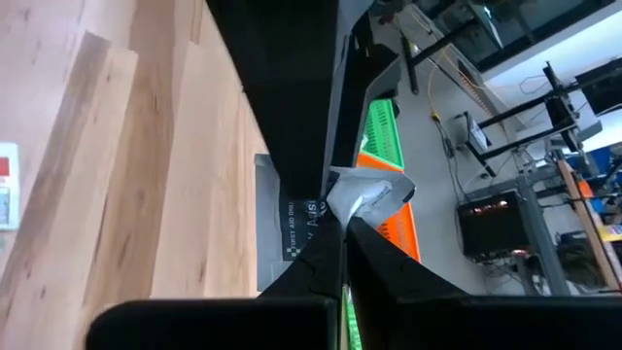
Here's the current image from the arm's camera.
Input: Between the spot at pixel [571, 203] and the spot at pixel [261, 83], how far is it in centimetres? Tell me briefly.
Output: Best guess: 321.9 centimetres.
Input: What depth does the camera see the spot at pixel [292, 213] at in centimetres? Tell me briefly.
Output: It's about 10.4 centimetres away.
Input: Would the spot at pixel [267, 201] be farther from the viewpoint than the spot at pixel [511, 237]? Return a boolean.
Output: false
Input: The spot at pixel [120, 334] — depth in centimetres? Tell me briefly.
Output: Looks like 3.6 centimetres.
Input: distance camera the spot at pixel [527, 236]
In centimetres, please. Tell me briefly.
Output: Close to 236.9 centimetres.
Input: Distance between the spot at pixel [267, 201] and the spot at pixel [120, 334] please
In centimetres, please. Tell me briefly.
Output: My estimate is 6.8 centimetres.
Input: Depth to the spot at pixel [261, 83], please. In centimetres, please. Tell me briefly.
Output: 9.5 centimetres from the camera.
